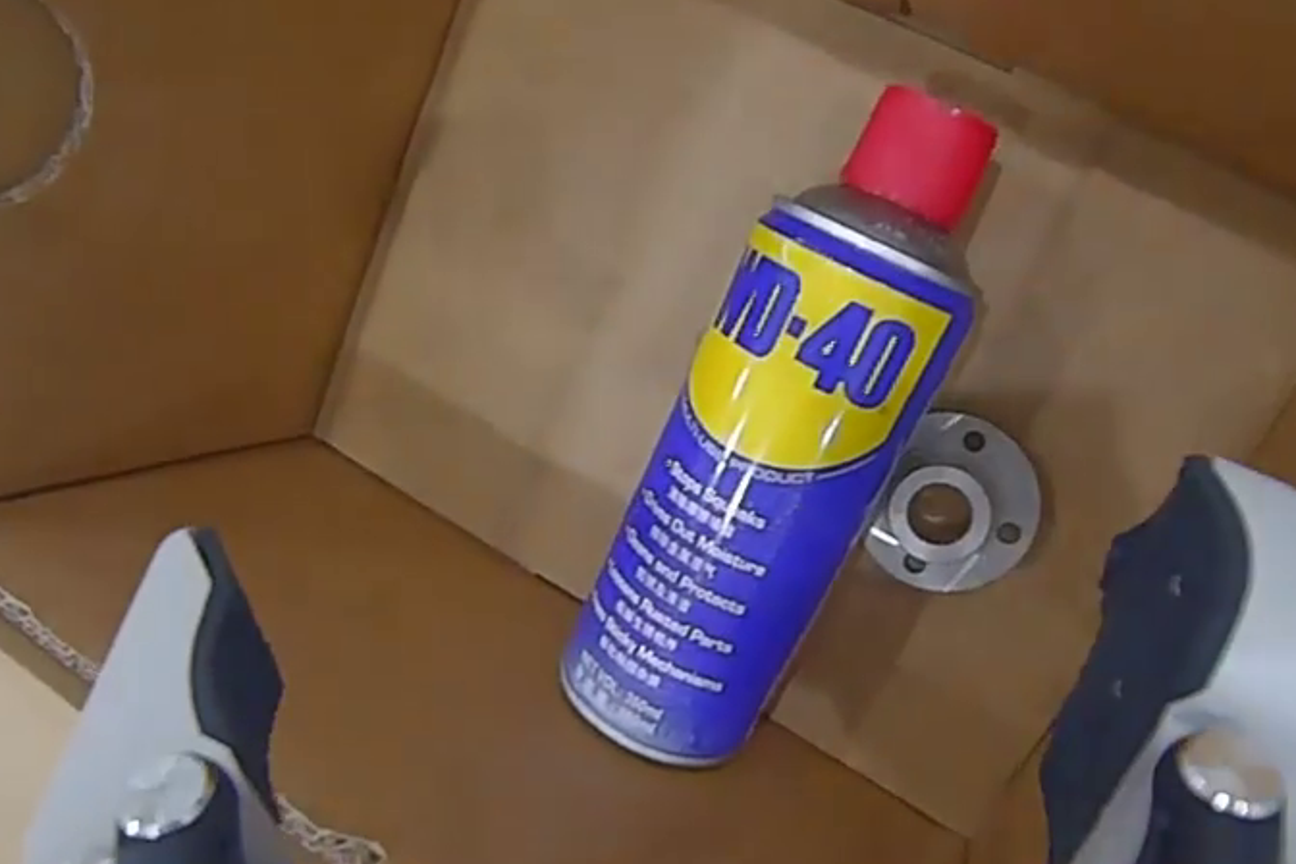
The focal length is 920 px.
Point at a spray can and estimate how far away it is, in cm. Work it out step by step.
Pixel: (830, 346)
Opposite edges: (637, 751), (944, 104)
Apparent span = sqrt((944 - 637)**2 + (751 - 104)**2) = 716 px
Physical span ~ 19.5 cm
Depth = focal length * physical span / apparent span = 920 * 19.5 / 716 = 25.1 cm
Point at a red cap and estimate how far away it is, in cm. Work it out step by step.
Pixel: (924, 155)
Opposite edges: (864, 129), (980, 181)
Apparent span = sqrt((980 - 864)**2 + (181 - 129)**2) = 127 px
Physical span ~ 3.3 cm
Depth = focal length * physical span / apparent span = 920 * 3.3 / 127 = 23.9 cm
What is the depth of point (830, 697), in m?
0.32
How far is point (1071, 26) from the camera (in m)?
0.20
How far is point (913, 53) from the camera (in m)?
0.27
